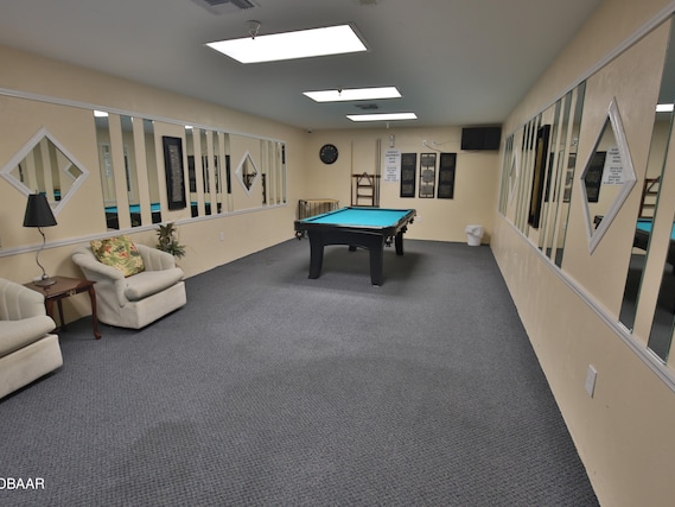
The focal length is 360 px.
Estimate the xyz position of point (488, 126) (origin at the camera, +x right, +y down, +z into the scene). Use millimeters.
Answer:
(3008, -2544, 7334)

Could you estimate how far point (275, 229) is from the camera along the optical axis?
24.5 feet

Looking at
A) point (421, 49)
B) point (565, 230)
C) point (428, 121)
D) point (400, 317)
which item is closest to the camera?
point (565, 230)

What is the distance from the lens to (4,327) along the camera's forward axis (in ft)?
7.77

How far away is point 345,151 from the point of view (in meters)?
8.37

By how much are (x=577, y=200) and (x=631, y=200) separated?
0.79 meters

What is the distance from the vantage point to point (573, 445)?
1.99 m

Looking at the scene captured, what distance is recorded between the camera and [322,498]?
5.41 feet

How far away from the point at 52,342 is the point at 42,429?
706mm

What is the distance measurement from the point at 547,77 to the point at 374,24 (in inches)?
76.4

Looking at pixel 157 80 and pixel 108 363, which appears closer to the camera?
pixel 108 363

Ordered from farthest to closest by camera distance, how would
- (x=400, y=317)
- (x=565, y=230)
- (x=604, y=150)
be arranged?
(x=400, y=317) > (x=565, y=230) > (x=604, y=150)

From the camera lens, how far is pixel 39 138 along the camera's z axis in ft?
10.4

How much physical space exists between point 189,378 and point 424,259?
15.0 ft

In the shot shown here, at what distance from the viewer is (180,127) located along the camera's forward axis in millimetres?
4760

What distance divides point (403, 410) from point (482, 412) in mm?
479

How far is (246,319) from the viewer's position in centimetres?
362

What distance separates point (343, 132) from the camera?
27.1ft

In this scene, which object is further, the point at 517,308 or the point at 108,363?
the point at 517,308

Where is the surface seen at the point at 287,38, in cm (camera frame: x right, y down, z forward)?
(-36, -152, 256)

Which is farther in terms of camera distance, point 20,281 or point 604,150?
point 20,281

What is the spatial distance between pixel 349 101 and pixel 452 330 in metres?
3.35

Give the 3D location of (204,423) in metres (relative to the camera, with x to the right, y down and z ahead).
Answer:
(-0.79, 1.01, 2.13)
